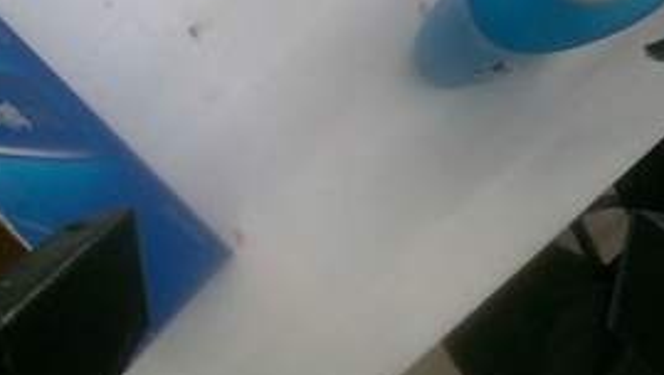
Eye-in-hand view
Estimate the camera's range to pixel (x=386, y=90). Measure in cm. ~34.2 cm
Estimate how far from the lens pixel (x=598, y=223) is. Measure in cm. ~85.8 cm
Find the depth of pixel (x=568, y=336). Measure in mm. ~462 mm
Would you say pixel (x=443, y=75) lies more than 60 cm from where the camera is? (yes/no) No
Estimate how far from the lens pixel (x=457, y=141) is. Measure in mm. ~344 mm
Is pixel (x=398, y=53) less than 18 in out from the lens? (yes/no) Yes
